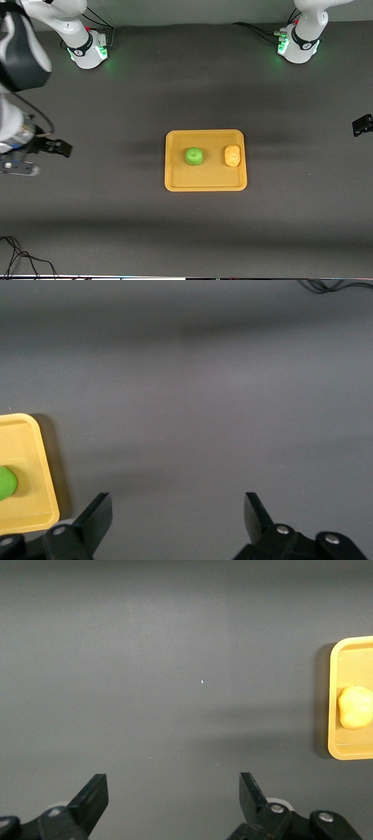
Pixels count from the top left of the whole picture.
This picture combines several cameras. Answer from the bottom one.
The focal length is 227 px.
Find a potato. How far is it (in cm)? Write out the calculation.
Location: (356, 707)
Edge pixels: (355, 686), (355, 729)
Size in pixels = 729 - 686 = 43 px
Real size ~ 9.2 cm
Distance from the camera = focal length * real size / size in pixels = 227 * 9.2 / 43 = 48.6 cm
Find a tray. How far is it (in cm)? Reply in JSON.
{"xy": [350, 659], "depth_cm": 48.0}
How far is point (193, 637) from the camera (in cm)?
49.0
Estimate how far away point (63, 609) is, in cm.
49.3
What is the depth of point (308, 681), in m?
0.496
